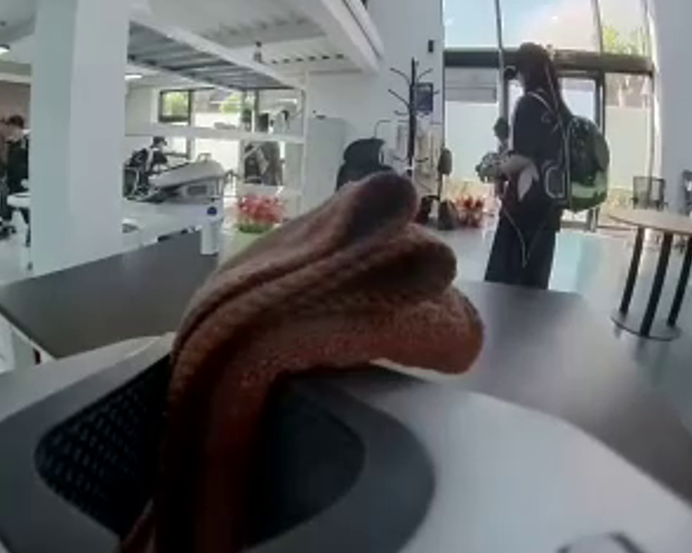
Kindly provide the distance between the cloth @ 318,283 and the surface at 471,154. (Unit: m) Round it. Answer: About 6.6 metres
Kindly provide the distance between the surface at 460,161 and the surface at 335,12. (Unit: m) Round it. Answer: About 3.7 metres
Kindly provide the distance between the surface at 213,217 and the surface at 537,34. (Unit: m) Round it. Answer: About 6.5 metres
